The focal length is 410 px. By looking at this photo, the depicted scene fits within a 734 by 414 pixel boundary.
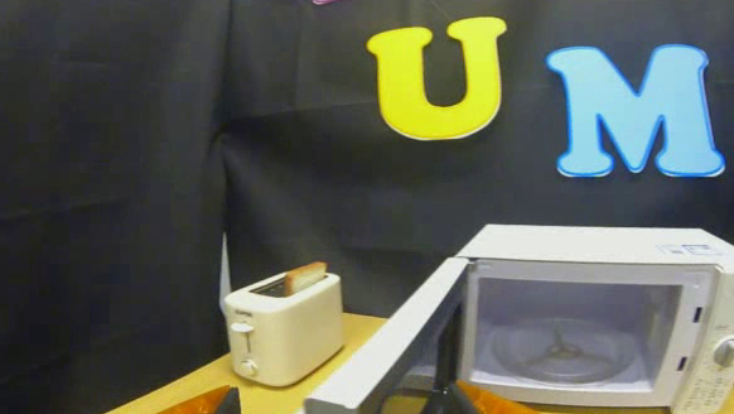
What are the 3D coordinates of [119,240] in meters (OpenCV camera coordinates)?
(-0.528, 0.076, 0.768)

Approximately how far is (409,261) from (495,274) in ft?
1.390

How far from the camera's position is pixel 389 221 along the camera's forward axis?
90.1cm

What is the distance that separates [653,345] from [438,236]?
0.510 m

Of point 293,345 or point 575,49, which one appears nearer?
point 293,345

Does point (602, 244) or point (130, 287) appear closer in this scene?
point (602, 244)

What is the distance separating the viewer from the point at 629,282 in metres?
0.398

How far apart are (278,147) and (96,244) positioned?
19.62 inches

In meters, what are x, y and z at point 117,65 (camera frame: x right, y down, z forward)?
(-0.539, -0.370, 0.741)

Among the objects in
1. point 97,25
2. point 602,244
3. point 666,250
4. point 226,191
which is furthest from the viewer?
point 226,191

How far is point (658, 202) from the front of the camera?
66.8 cm

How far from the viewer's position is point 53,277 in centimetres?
63.4

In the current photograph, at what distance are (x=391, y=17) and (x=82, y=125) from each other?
0.733 meters

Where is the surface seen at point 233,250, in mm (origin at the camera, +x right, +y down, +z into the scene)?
(-348, 129, 1038)

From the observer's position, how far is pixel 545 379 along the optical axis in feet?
1.520

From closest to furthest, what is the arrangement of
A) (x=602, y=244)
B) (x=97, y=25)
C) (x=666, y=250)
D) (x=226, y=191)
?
(x=666, y=250)
(x=602, y=244)
(x=97, y=25)
(x=226, y=191)

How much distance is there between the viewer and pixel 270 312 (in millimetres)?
532

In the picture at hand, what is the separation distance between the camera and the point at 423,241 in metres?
0.875

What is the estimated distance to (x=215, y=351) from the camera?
966 mm

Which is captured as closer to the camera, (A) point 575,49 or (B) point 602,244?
(B) point 602,244

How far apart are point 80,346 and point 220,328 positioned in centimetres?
38.7

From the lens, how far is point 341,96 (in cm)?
92.5

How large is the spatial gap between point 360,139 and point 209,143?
1.239ft
